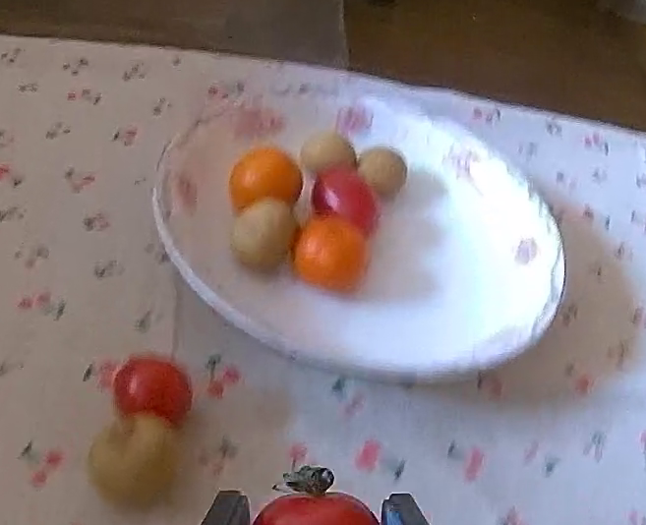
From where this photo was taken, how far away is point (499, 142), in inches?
17.2in.

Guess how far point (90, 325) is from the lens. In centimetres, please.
28.0cm.

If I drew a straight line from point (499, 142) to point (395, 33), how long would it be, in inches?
25.2in.

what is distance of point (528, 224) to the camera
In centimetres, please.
34.5cm.

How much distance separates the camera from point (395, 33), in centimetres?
102.2cm.

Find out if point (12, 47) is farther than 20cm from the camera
Yes.

